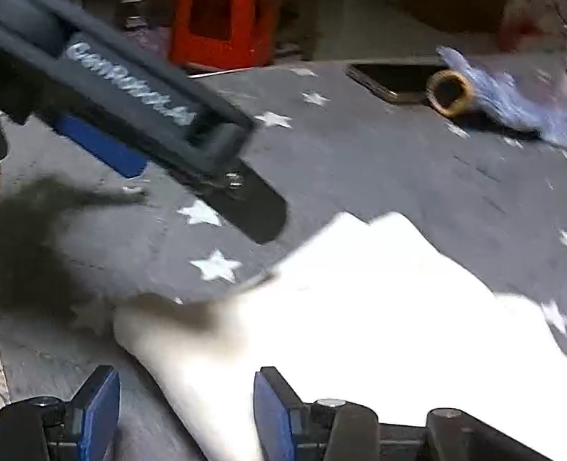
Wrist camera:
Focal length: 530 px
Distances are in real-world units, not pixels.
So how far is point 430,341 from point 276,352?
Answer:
Straight line: 2.8 inches.
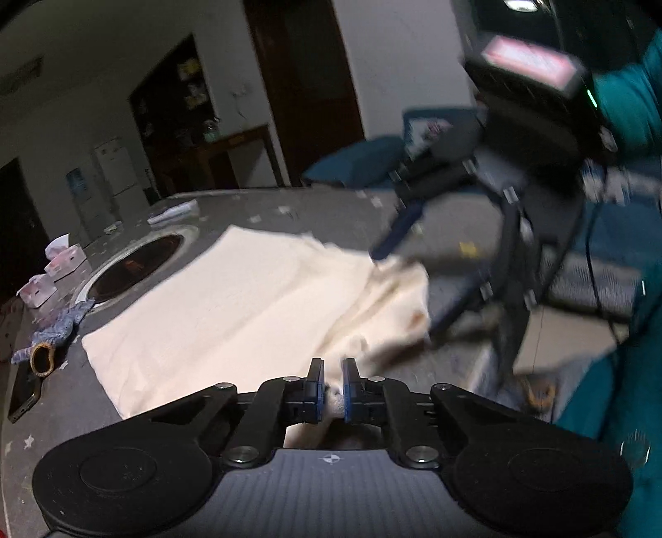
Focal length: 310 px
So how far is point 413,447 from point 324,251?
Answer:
Straight line: 11.1 inches.
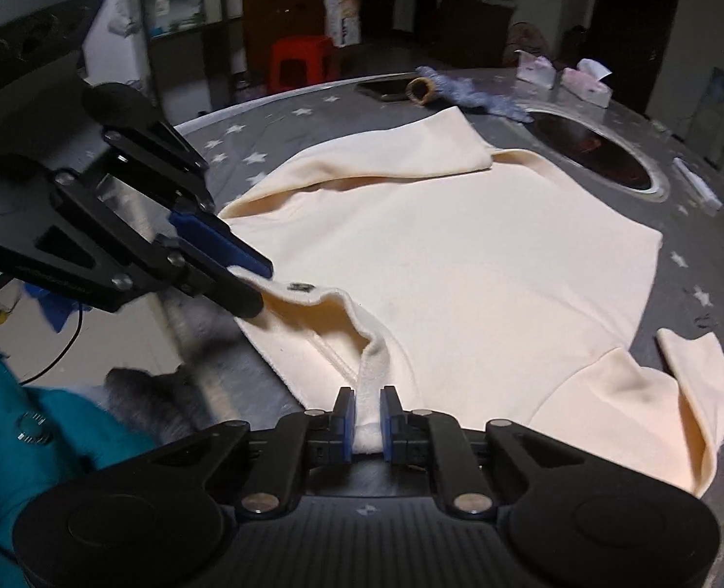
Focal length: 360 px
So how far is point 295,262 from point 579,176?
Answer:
Straight line: 14.2 inches.
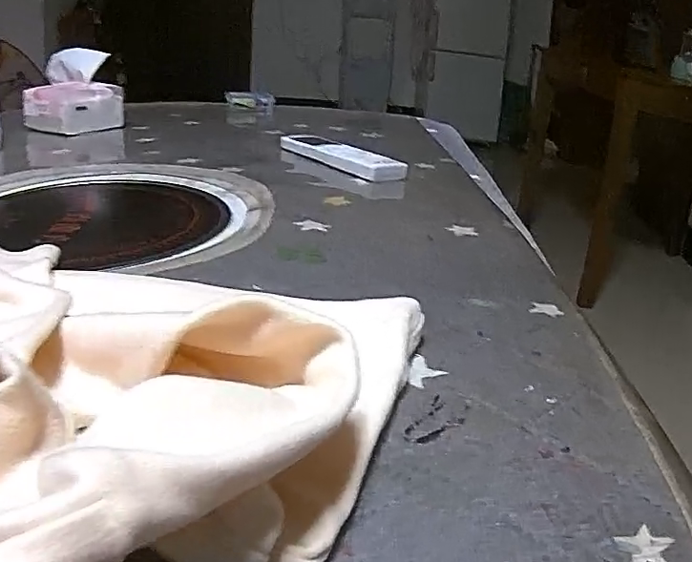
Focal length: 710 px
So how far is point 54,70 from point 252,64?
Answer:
Straight line: 162.3 inches.
